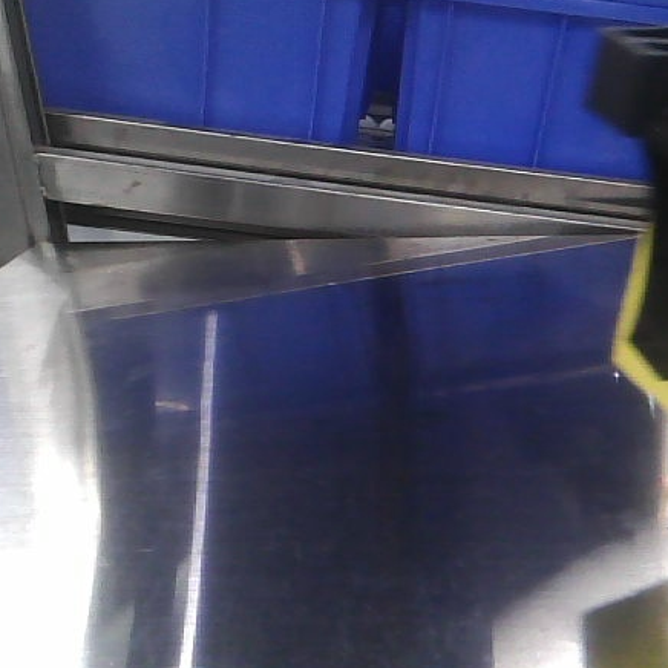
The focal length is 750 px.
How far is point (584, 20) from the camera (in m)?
0.656
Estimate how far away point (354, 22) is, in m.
0.671
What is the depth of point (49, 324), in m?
0.682
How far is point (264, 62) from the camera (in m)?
0.683
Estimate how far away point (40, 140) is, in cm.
65.8
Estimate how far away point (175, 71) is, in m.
0.690
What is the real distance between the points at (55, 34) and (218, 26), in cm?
14.9
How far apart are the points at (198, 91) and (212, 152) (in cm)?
6.5
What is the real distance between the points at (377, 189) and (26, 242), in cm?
31.2
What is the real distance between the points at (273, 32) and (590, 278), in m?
0.380
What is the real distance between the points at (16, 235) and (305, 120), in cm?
27.3
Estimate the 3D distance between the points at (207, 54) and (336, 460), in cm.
48.6
